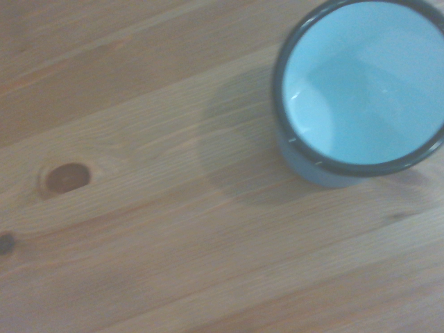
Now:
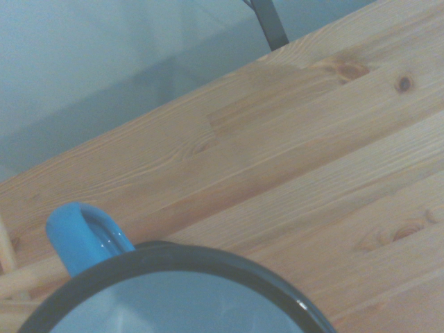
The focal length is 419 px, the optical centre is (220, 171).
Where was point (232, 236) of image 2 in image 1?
out of view
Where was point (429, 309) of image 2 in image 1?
[154, 56]
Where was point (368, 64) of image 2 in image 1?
out of view
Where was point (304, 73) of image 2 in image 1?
out of view
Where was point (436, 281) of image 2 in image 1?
[170, 20]
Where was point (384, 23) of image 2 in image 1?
out of view
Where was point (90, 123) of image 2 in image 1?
out of view
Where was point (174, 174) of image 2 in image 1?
out of view
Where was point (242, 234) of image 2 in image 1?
out of view
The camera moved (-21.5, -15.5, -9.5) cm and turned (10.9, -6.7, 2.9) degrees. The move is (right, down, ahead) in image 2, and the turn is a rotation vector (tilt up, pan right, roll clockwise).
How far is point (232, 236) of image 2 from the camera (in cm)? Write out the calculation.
Match in image 1: out of view, so can't triangulate
Depth ≈ 47.3 cm
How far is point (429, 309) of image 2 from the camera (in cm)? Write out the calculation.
Match in image 1: (154, 56)
Lens distortion: small
Without the rotation = (154, 56) rotated by (-10.9, 6.7, -2.9) degrees = (201, 141)
Shift in x = 201 − 429 = -228 px
Pixels from centre = 201 − 220 = -19 px
Depth = (focal length × move right − pixels from centre × move ahead) ÷ shift = (419 × (-21.5) − (-19) × (-9.5)) ÷ (-228) = (-9008.5 − 180.5) ÷ (-228) = -9189 ÷ (-228) = 40.3 cm
